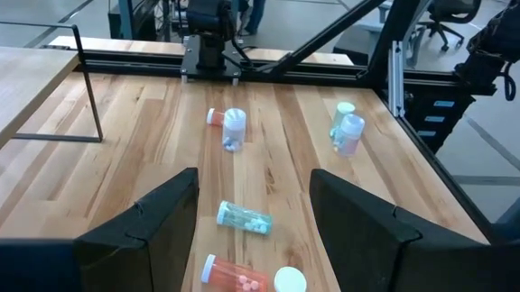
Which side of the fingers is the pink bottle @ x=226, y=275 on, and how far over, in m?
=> Left by 0.018 m
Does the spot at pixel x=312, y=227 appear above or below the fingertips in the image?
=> Below
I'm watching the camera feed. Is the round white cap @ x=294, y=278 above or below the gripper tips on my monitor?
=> Below
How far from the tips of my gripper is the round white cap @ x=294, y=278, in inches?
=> About 9.5 in
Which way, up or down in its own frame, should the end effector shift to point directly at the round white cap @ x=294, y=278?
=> Down
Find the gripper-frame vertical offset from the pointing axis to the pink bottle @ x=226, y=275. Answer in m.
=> Down by 0.187 m
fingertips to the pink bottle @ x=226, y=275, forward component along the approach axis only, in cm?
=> About 13.6 cm
